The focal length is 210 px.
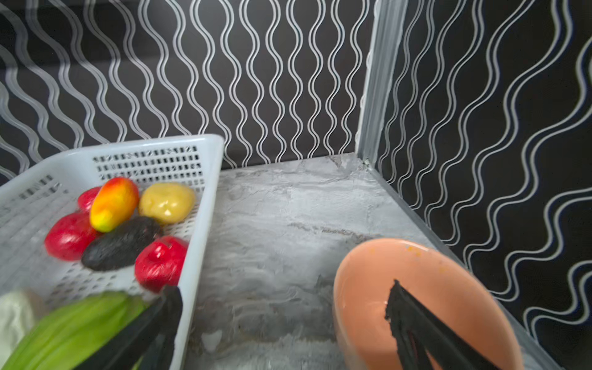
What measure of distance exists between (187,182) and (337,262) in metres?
0.274

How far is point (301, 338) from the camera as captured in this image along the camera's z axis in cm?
20.6

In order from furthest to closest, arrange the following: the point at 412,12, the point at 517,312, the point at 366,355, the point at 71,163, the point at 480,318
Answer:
the point at 412,12 > the point at 71,163 > the point at 517,312 > the point at 366,355 > the point at 480,318

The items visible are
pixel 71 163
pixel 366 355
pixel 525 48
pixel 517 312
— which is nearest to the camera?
pixel 366 355

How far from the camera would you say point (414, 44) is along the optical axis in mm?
354

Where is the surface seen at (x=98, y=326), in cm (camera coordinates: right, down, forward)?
(-11.7, 8.7, 13.0)

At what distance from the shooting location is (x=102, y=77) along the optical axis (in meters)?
0.378

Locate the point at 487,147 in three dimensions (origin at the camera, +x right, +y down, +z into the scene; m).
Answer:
(0.251, -0.036, 0.256)

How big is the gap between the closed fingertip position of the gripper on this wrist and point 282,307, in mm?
159

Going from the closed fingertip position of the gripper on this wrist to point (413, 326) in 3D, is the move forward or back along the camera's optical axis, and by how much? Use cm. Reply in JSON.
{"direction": "back", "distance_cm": 1.7}

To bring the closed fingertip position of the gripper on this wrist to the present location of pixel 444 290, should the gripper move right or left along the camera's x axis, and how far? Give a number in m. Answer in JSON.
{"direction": "right", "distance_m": 0.141}

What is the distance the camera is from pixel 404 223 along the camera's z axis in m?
0.316

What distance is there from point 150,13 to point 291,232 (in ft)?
1.338

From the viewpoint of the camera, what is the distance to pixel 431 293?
0.194 m

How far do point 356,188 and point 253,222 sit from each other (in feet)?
0.647

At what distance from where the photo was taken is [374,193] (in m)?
0.374

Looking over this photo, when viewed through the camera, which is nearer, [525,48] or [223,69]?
[525,48]

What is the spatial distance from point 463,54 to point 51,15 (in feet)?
2.016

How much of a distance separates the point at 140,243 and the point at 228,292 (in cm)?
12.5

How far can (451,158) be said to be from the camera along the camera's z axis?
309 mm

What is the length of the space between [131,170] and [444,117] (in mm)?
503

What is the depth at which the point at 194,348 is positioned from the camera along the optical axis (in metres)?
0.203

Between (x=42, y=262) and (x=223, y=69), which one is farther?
(x=223, y=69)

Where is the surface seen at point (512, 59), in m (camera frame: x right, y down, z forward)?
(0.242, -0.119, 0.220)

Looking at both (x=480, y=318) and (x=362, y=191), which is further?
(x=362, y=191)

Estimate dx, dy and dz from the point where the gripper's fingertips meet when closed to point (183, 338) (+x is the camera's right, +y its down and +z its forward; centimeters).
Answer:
(-6.0, 4.0, 3.1)

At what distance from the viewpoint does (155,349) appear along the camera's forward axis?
7.8 cm
